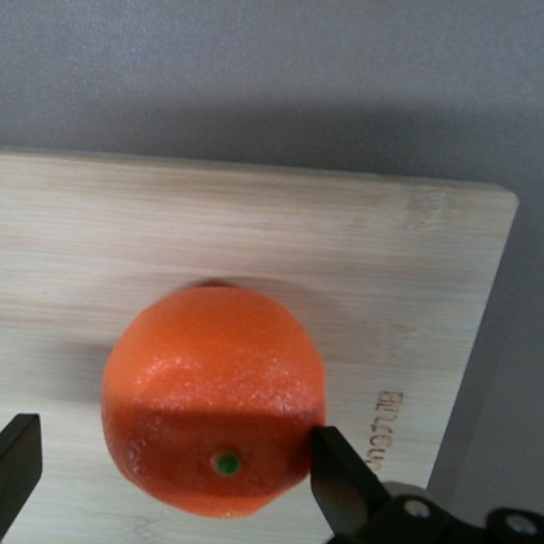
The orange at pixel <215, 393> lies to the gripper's right.
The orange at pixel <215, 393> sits one hundred thirty-one millimetres from the camera.
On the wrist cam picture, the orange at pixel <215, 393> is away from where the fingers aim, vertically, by thirty millimetres up.
